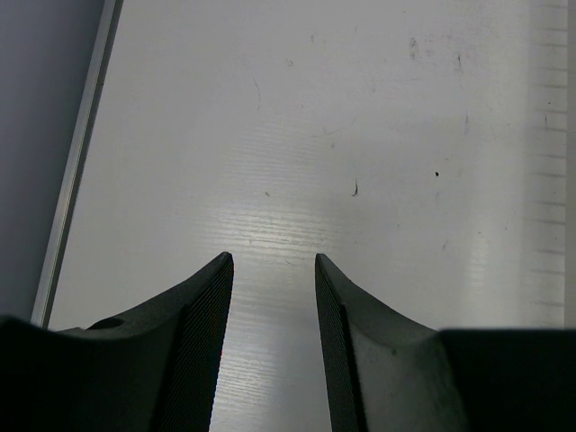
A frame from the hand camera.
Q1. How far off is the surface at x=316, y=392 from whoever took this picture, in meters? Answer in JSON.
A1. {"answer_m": 0.250}

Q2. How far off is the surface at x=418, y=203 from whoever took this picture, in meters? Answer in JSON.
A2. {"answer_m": 0.273}

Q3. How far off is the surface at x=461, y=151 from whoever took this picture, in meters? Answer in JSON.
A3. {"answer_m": 0.280}

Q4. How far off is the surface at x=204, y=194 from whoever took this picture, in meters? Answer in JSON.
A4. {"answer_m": 0.279}

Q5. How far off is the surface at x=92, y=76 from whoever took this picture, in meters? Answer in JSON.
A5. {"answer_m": 0.305}

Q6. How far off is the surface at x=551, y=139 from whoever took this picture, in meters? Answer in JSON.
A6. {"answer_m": 0.280}

